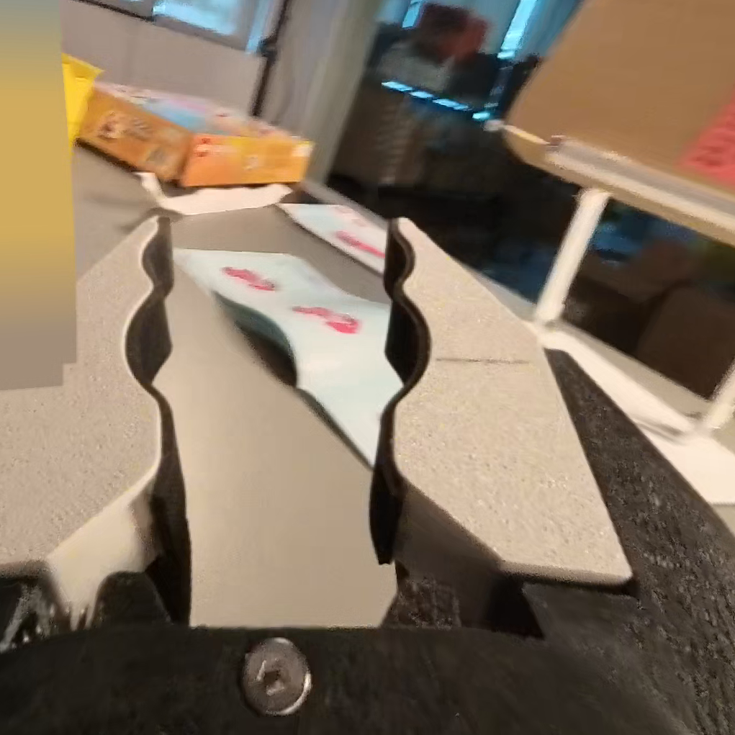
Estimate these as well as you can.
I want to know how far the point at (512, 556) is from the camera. About 7.1 cm
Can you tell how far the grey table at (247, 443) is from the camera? About 28.0 cm
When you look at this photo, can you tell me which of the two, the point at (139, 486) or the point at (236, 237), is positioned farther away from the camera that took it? The point at (236, 237)
